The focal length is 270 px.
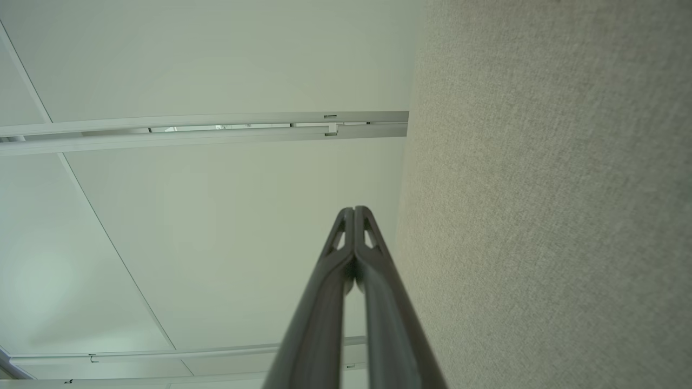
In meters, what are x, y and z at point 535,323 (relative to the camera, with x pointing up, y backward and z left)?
(-0.085, -0.170, -0.124)

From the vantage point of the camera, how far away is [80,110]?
2.230ft

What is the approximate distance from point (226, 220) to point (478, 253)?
785mm

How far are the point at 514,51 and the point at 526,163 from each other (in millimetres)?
76

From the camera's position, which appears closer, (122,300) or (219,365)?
(122,300)

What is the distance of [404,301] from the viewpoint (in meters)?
0.066

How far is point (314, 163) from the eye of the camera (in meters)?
0.796

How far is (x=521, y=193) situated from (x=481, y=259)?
72 mm

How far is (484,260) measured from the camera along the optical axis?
219mm

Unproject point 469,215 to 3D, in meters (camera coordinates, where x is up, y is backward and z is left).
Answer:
(-0.020, -0.237, -0.111)

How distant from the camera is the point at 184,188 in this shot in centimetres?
77.9

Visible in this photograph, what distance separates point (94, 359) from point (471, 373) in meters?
1.501

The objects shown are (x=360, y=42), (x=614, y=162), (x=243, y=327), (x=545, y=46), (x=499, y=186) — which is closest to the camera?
(x=614, y=162)

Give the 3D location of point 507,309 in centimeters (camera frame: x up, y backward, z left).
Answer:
(-8.6, -19.4, -12.0)

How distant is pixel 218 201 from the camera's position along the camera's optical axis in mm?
810

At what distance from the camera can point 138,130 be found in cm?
70.7

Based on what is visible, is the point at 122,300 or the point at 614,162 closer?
the point at 614,162

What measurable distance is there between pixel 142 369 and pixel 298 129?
1245mm

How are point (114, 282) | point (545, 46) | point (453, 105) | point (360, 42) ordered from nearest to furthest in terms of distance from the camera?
point (545, 46), point (453, 105), point (360, 42), point (114, 282)

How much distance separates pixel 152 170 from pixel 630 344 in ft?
3.065

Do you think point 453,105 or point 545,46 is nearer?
point 545,46

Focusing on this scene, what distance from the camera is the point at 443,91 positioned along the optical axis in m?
0.281

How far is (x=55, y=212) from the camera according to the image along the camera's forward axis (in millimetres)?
755
